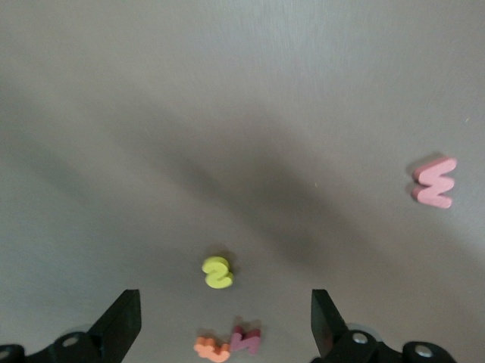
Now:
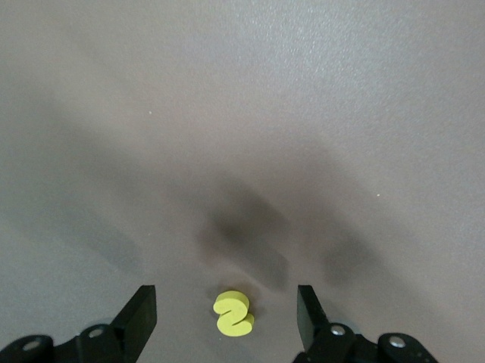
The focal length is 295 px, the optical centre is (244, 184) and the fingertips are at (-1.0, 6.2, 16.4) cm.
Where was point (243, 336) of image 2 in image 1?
[226, 288]
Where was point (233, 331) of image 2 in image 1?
[217, 284]
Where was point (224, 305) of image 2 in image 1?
[211, 267]
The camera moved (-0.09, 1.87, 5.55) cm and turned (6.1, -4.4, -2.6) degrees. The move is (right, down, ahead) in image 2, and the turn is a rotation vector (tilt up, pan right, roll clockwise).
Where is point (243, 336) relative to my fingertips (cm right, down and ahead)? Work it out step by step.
Same point in image 1: (226, 288)
Lens distortion: small, but the shift is too small to rely on once the turn is undone
Estimated depth ≈ 17.4 cm
Right of the camera = (x - centre x) × depth / focal length = (243 - 244) × 17.4 / 295 = -0.1 cm
Down from the camera = (y - centre y) × depth / focal length = (336 - 184) × 17.4 / 295 = 9.0 cm
From the fingertips = (right, down, depth) - fingertips = (-0.1, 9.0, 17.4) - (-1.0, 6.2, 16.4) = (0.9, 2.8, 1.0) cm
Would closing now pinch that exact spot? no
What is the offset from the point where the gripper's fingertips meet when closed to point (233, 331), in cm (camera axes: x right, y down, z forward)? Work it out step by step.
Same point in image 1: (217, 284)
Lens distortion: small
With the camera's turn undone = (217, 284) rotated by (-6.1, 4.4, 2.6) degrees = (234, 319)
Parallax in y = 319 - 331 = -12 px
Pixels from centre = 319 - 184 = 135 px
Depth = (focal length × move down - pixels from centre × move ahead) / parallax = (295 × 1.87 - 135 × 5.55) / (-12) = (551.65 - 749.25) / (-12) = -197.6 / (-12) = 16.5 cm
Right of the camera ≈ -0.7 cm
Down from the camera ≈ 8.4 cm
From the fingertips = (right, down, depth) - fingertips = (-0.7, 8.4, 16.5) - (-1.0, 6.2, 16.4) = (0.3, 2.2, 0.1) cm
Would closing now pinch that exact spot? no
